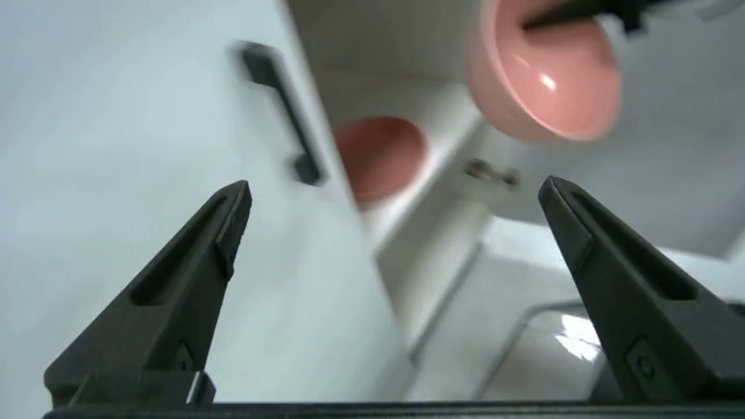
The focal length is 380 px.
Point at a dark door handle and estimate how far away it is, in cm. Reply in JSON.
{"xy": [260, 56], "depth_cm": 21.9}
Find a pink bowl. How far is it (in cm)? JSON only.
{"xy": [544, 75], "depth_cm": 37.5}
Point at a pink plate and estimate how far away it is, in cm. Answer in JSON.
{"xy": [378, 141], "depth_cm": 53.7}
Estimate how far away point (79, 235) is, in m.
0.171
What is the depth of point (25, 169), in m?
0.150
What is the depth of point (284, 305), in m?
0.304
